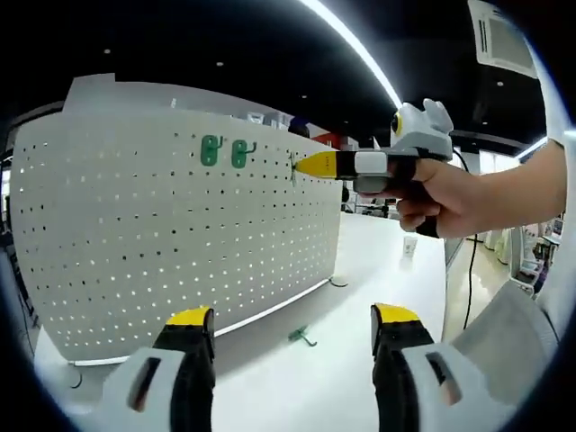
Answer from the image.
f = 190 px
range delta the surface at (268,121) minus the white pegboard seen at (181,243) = 93.3 inches
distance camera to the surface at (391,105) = 117.6 inches
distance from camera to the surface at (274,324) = 13.5 inches
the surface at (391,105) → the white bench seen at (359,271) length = 154.8 inches
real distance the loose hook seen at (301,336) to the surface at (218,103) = 126.6 inches
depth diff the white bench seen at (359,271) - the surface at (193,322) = 20.8 inches
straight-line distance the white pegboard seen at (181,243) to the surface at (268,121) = 111.1 inches
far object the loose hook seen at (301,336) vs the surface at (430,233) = the loose hook seen at (301,336)
